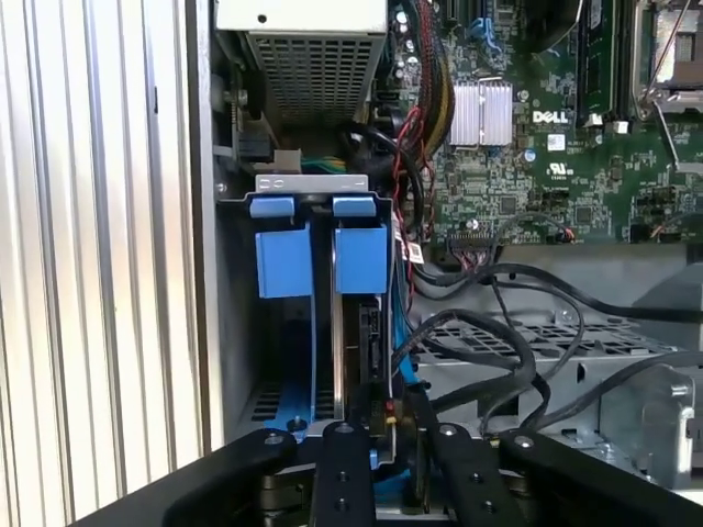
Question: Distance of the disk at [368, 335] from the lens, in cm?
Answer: 18.1 cm.

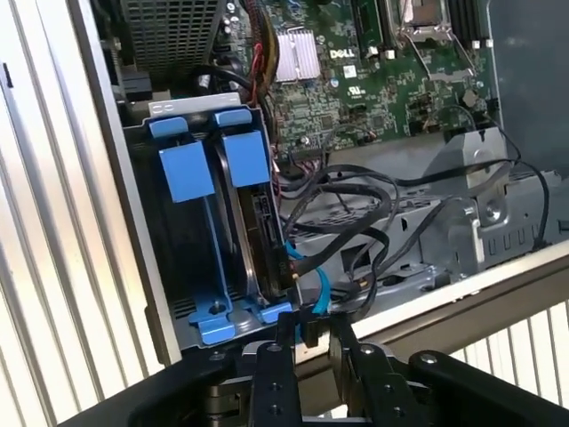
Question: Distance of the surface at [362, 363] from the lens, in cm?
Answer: 9.7 cm.

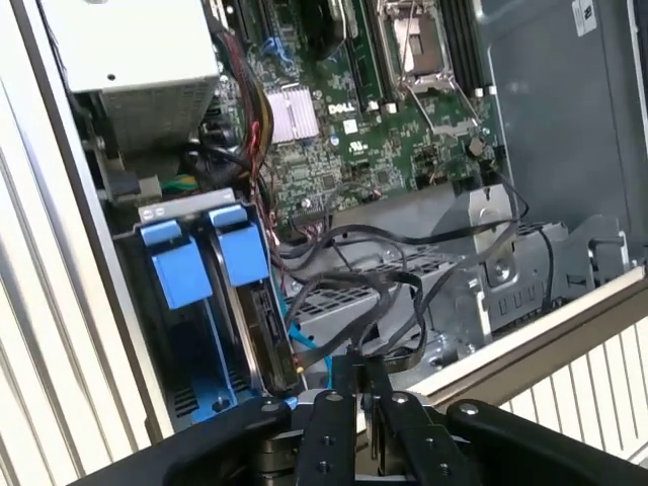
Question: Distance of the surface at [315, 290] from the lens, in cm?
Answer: 32.5 cm.

